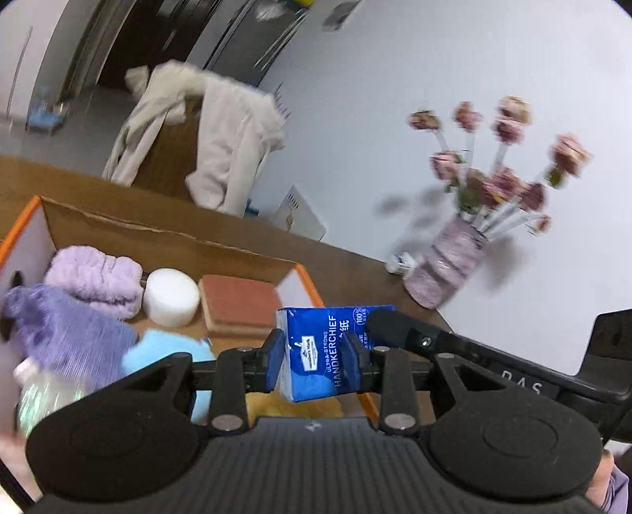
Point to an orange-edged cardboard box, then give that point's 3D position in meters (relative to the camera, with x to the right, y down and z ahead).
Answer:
(157, 233), at (-0.164, -0.032, 0.276)

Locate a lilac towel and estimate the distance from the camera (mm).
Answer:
[95,277], 212 mm

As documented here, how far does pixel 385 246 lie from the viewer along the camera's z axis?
3.227 feet

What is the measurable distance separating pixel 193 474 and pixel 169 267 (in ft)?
0.98

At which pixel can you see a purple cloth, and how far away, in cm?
(67, 328), 16.0 cm

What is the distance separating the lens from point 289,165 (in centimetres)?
160.9

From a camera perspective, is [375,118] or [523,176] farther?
[375,118]

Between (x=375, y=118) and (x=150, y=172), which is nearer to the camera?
(x=150, y=172)

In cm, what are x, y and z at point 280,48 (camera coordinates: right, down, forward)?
(-33.1, -204.8, 225.2)

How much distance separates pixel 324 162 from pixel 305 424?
139.6cm

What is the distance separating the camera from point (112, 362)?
0.574 feet

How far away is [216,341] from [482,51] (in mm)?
1200

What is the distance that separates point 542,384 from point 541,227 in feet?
1.78

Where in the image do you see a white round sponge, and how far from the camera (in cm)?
(171,297), 26.8 cm

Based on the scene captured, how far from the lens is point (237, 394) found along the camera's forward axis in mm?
73

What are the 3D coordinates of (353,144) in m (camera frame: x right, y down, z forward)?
(0.168, -0.528, 1.218)

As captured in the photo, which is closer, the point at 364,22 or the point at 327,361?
the point at 327,361

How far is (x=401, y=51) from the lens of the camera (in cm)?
106.4

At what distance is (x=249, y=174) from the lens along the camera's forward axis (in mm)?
959

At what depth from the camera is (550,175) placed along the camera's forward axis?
1.361 feet

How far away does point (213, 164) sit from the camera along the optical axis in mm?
890
